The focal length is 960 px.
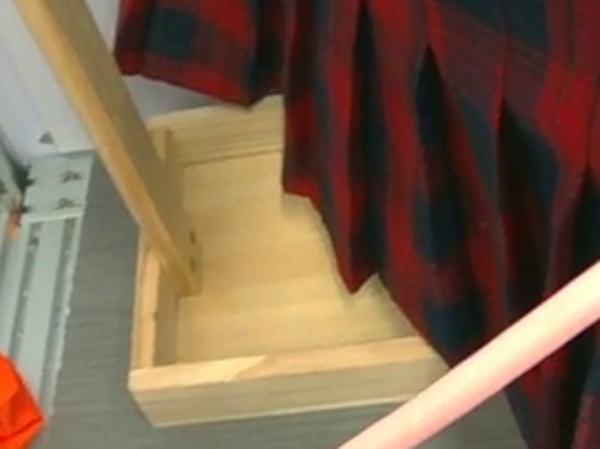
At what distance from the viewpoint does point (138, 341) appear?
0.548 meters

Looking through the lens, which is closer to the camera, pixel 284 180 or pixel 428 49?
pixel 428 49

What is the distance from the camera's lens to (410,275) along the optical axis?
476 millimetres

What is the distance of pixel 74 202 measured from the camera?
0.676 metres

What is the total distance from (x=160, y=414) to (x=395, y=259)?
171 millimetres

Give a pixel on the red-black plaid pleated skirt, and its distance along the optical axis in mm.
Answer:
[536, 5], 266 mm

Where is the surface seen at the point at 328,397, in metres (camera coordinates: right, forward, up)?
(0.015, 0.546, -0.102)

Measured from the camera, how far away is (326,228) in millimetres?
572

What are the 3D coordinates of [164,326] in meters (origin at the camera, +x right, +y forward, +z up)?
(-0.080, 0.564, -0.065)

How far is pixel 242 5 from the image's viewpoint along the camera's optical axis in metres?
0.544

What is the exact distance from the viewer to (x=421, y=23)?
1.107ft

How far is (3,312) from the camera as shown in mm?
639

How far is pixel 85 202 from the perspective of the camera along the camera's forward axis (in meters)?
0.673

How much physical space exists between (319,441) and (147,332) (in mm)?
117

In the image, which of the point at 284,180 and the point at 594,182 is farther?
the point at 284,180

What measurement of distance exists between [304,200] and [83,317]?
0.165 m

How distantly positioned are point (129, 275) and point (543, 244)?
14.09 inches
